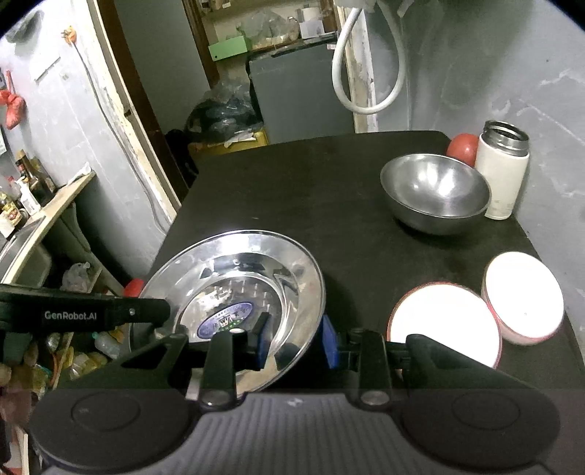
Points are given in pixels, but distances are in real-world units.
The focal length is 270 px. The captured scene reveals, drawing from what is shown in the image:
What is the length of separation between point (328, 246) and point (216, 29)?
2.026 m

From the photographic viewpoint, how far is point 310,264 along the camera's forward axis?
0.617ft

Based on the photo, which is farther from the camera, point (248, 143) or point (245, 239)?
point (248, 143)

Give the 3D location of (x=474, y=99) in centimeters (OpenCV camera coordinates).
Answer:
(27.2, -23.3, 30.5)

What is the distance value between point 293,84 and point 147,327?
1.027 meters

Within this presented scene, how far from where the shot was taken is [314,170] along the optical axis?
41.4 cm

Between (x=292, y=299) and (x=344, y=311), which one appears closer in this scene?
(x=292, y=299)

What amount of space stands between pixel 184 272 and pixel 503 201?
1.159 feet

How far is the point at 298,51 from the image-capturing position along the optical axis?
815 millimetres

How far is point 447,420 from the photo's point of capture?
0.042 m

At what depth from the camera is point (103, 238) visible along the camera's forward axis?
1.016 metres

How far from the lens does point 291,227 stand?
0.329m

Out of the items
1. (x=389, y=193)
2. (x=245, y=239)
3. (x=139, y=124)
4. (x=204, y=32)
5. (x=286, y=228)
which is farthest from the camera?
(x=204, y=32)

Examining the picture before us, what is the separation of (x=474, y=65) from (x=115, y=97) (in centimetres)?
92.6

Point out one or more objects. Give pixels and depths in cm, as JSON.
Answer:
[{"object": "flask", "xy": [503, 175], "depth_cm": 23.2}, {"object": "table", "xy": [311, 190], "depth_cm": 37.6}, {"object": "bowl", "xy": [435, 196], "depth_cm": 28.8}, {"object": "glossy printed sticker", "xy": [225, 320], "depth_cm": 19.3}]

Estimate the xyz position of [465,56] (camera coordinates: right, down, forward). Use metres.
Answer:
(0.259, -0.303, 0.279)

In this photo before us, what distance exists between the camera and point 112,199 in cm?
87.5

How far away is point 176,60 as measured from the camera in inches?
55.72
